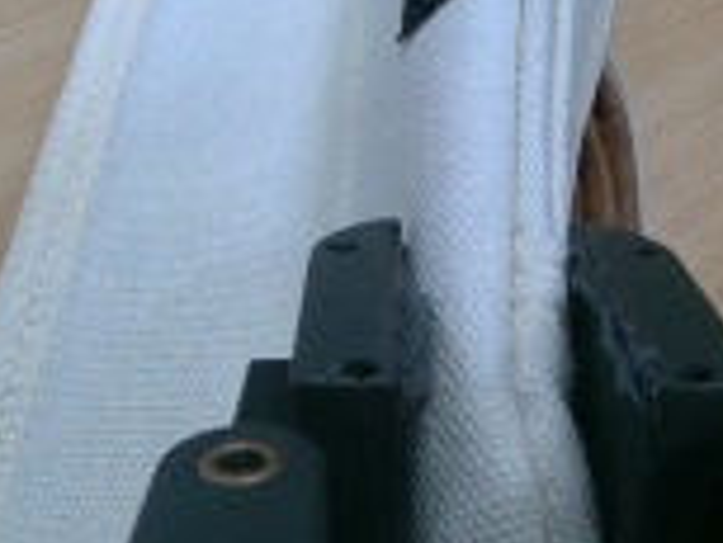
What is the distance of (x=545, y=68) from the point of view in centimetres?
12.5

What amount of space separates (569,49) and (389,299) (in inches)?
2.00

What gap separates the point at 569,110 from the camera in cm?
12.3

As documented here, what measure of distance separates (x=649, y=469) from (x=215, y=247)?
124 millimetres

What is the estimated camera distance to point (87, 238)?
0.193 m

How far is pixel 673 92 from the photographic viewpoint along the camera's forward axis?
0.258 metres

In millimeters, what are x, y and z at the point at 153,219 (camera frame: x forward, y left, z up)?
(195, 39, 9)

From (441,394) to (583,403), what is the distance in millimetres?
13

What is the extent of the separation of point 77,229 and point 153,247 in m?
0.015

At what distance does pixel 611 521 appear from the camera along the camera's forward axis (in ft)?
0.284

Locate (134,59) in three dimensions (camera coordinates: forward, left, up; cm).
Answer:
(21.9, 4.7, 4.4)

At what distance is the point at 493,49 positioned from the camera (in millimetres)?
128

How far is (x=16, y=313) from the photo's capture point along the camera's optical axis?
18.3 cm

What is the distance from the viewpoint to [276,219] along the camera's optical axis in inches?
7.66

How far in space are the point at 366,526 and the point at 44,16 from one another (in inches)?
7.19

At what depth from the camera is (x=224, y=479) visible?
0.243 ft

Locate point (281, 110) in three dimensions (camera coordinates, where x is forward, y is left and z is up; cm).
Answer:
(21.0, 1.6, 3.2)
